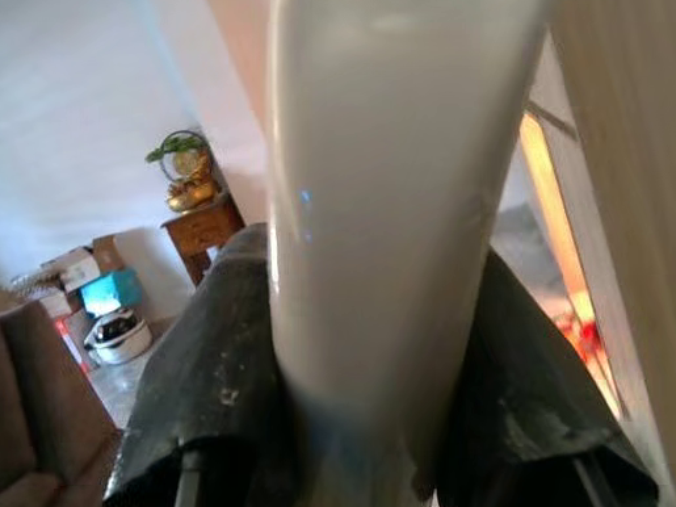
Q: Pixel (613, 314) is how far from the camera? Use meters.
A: 0.966 meters
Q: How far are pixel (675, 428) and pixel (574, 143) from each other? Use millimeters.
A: 490 millimeters
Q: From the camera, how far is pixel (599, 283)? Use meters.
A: 1.026 meters
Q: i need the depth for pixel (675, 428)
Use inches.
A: 34.8 inches
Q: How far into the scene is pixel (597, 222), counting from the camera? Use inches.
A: 32.6 inches
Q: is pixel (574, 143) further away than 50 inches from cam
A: no
